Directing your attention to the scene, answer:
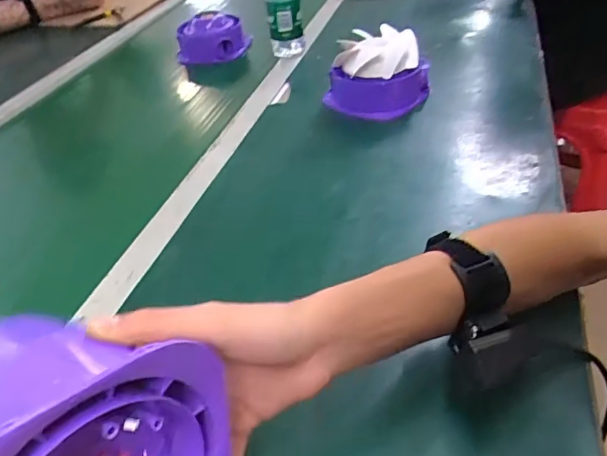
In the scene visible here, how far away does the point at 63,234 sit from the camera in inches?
77.06

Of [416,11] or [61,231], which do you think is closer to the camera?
[416,11]

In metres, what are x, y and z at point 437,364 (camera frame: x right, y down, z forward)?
(0.103, 0.105, 0.393)

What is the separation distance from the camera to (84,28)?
119.0 centimetres

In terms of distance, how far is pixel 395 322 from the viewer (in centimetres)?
31.6

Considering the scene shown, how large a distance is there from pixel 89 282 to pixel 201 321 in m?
2.067

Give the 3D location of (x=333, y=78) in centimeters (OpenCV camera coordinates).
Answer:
(4.1, -20.4, 69.7)

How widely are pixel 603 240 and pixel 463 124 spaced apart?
0.365m

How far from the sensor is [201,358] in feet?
0.777

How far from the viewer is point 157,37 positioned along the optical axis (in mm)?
1315

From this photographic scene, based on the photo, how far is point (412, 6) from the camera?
1003 millimetres

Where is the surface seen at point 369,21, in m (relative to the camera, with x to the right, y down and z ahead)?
(0.137, -0.428, 1.057)

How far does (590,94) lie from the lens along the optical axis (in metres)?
1.191

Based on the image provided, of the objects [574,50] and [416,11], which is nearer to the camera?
[416,11]

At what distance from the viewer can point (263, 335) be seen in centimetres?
27.4

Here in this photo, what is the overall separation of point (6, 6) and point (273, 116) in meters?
0.782

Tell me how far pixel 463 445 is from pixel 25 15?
1253mm

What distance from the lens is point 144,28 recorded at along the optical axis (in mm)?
1252

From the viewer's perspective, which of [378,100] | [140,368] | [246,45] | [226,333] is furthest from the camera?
[246,45]

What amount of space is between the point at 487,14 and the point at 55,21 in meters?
0.944

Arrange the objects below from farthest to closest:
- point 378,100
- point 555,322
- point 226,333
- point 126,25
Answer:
point 126,25 → point 378,100 → point 555,322 → point 226,333

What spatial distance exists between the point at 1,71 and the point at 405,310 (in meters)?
1.265

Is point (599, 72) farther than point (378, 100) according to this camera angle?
Yes
